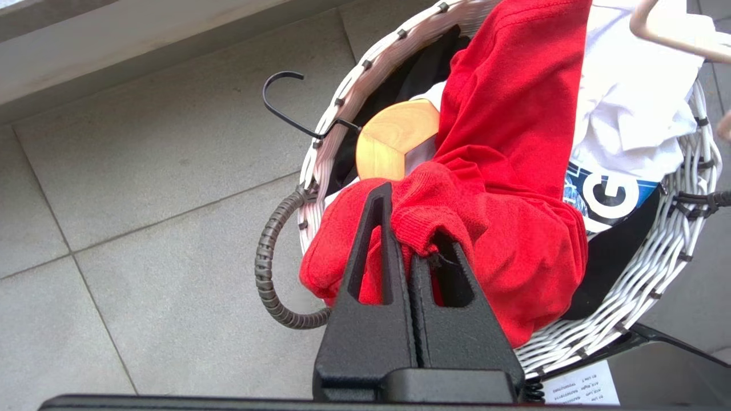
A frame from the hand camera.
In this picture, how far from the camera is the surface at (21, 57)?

41.9 centimeters

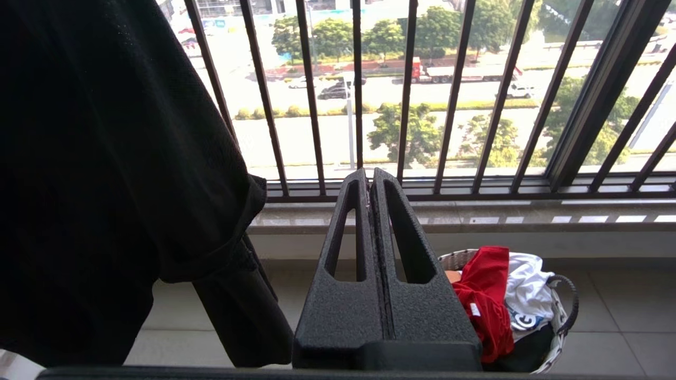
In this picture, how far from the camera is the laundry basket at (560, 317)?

80.3 centimeters

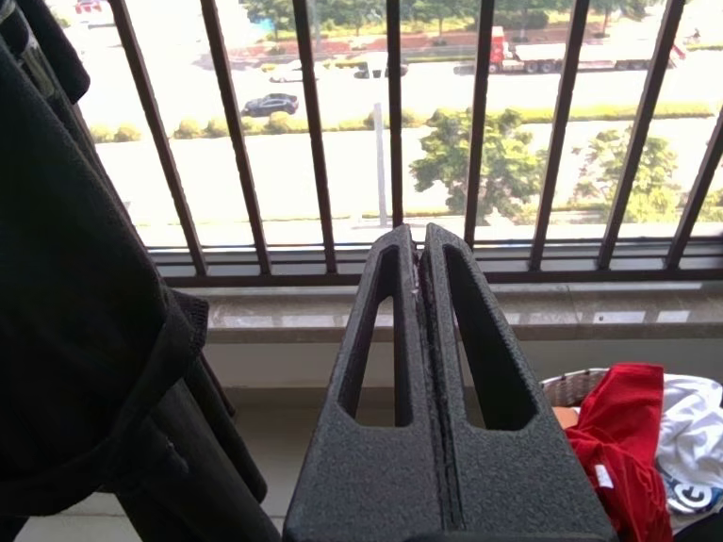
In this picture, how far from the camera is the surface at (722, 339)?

111.9 centimeters

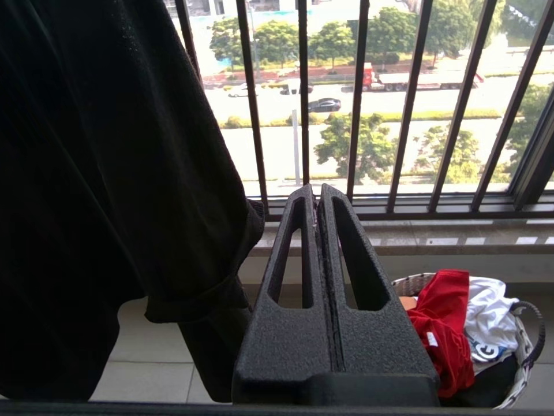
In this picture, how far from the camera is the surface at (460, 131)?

98.8 centimeters

